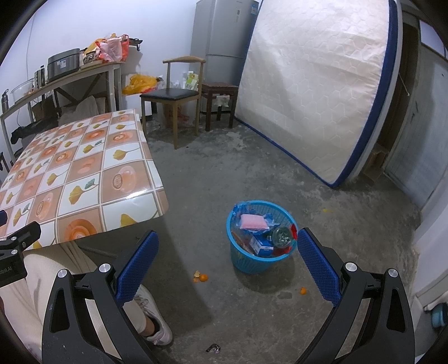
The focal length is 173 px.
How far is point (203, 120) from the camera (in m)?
1.603
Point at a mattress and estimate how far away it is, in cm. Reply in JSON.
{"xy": [316, 84], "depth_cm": 97.9}
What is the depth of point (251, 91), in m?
1.574
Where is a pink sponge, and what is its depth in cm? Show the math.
Position in the image: (253, 222)
Edges: (240, 222), (266, 222)
Size in the image = 266 - 240 = 26 px
Actual size ~ 8.2 cm
Distance from the camera = focal length * actual size / size in the image = 173 * 8.2 / 26 = 54.6 cm
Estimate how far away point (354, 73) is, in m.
0.711
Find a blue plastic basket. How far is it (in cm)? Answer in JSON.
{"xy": [260, 261], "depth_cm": 43.7}
